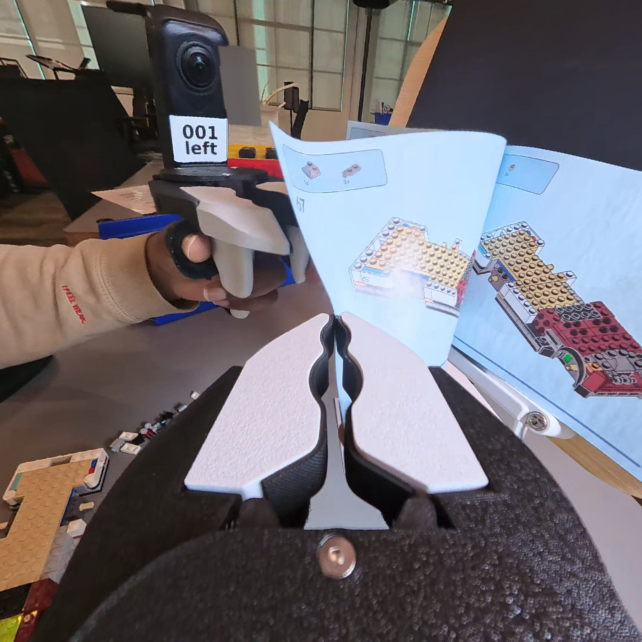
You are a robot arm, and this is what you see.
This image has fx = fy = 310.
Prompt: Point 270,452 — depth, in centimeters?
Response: roughly 6.9 centimeters

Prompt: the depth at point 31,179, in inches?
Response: roughly 149.5 inches

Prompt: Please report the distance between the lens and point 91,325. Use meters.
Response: roughly 0.318 meters

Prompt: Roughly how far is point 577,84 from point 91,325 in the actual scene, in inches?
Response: roughly 16.5 inches

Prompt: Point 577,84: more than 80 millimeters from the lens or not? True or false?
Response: true

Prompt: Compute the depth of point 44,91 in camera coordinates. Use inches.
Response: roughly 40.6 inches

